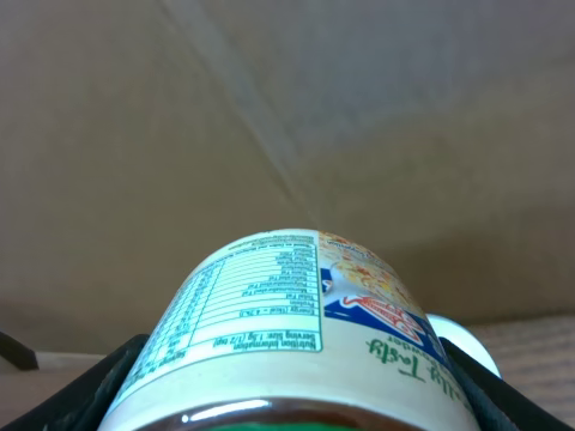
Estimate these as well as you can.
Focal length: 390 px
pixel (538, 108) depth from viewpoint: 14.1 cm
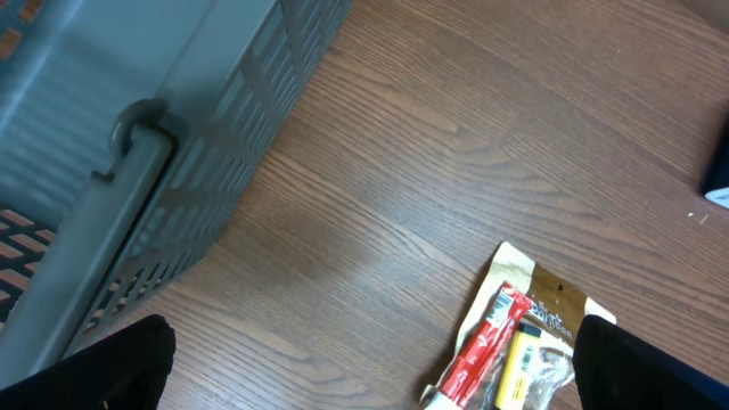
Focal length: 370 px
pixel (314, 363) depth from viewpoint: 37.8 cm
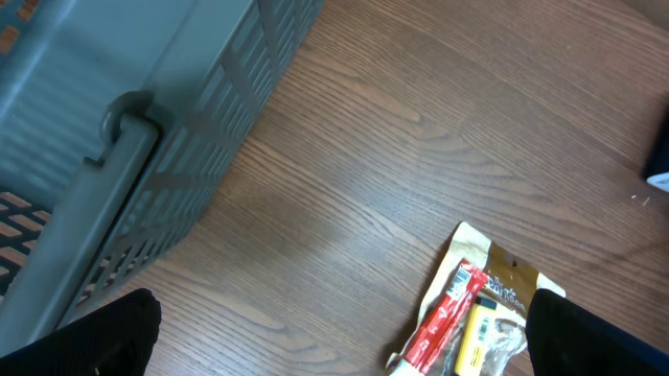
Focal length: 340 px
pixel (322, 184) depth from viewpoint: 38.3 cm
